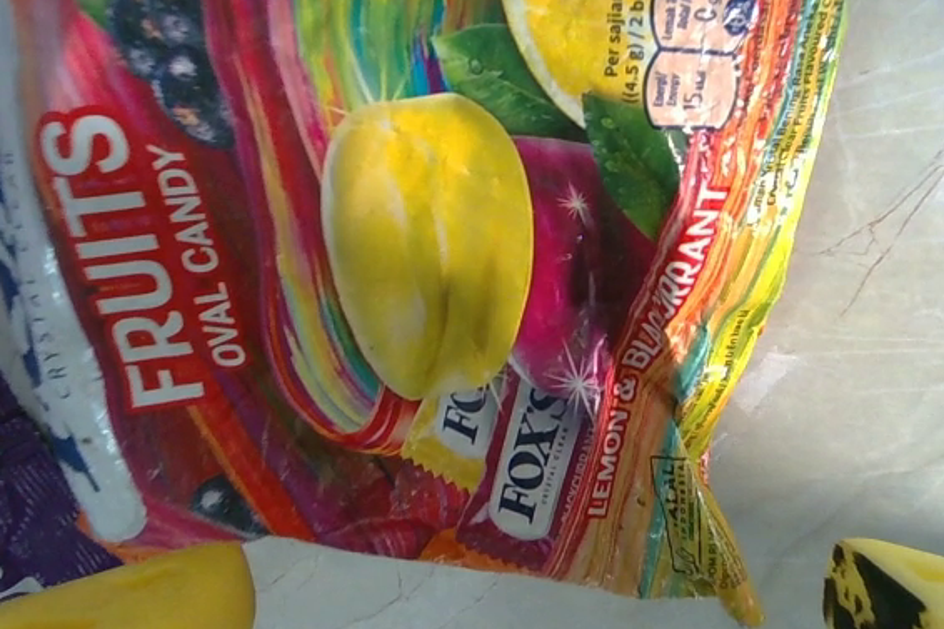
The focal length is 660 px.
### In this image, how far are the gripper's fingertips from the packet at (436, 226)? Report lengths in cm. Format: JSON
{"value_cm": 5.1}

